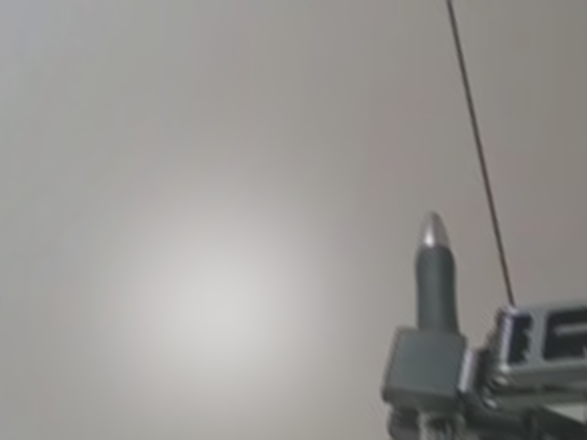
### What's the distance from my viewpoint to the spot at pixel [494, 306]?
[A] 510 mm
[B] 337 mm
A

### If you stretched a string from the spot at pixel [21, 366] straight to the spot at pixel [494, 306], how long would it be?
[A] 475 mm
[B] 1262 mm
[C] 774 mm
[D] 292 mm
D

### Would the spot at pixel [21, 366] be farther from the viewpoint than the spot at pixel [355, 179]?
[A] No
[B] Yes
A

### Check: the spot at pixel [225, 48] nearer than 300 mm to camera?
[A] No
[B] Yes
A

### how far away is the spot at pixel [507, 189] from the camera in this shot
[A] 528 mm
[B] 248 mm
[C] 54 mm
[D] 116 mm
A

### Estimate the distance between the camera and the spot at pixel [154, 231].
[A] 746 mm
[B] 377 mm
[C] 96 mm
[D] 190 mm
B

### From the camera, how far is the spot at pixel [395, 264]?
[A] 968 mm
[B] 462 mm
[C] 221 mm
B

